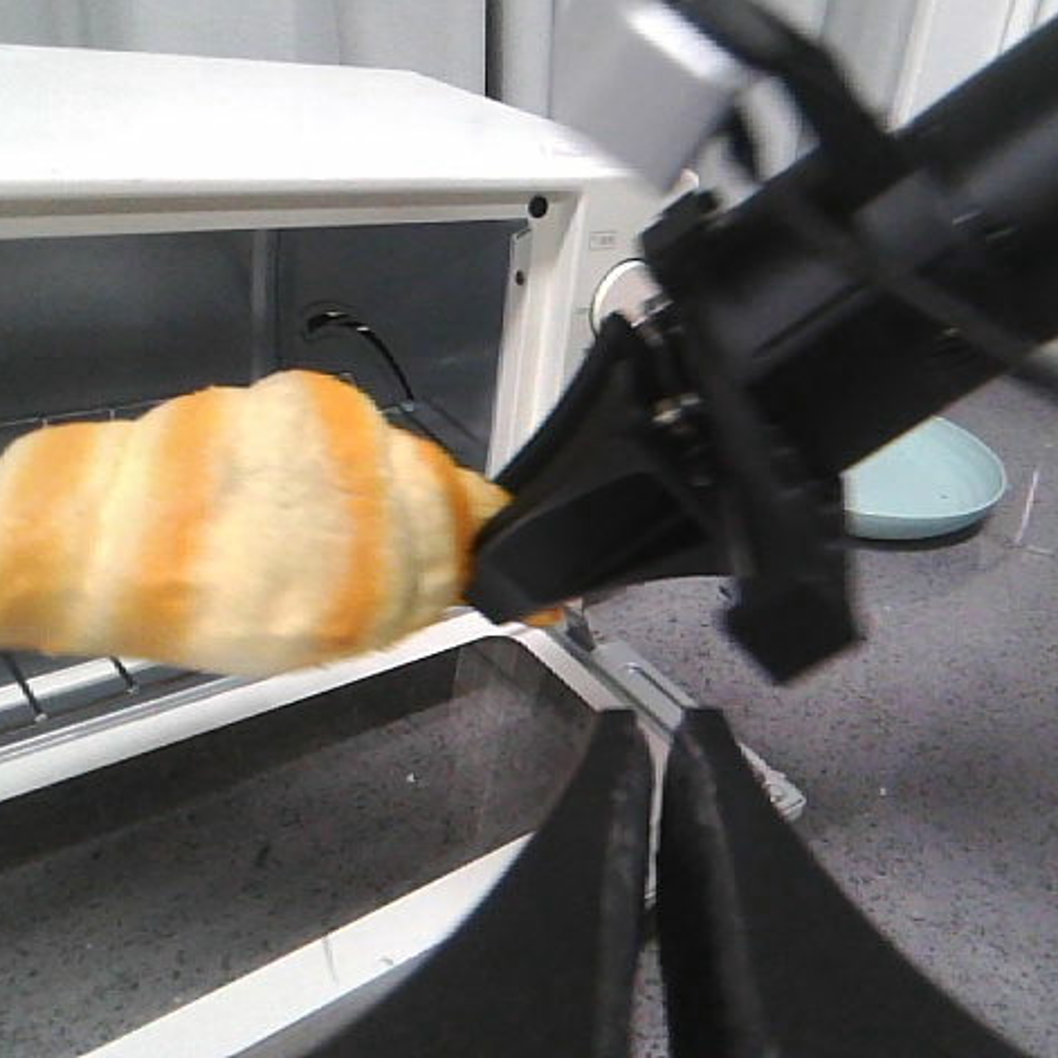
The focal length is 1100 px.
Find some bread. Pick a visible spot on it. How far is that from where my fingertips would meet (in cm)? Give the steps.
Where the fingertips would meet: pixel (659, 789), depth ≈ 11.6 cm
Bread: pixel (214, 520), depth ≈ 23.3 cm
Forward = object depth - fingertip depth = 23.3 - 11.6 = 11.7 cm
Right of the fingertips ≈ -9.4 cm
Down from the fingertips ≈ -2.3 cm
Total distance = √(forward² + right² + down²) = √(11.7² + (-9.4)² + (-2.3)²) = 15.2 cm
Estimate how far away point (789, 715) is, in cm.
45.7
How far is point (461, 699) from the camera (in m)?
0.436
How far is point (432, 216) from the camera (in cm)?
35.4
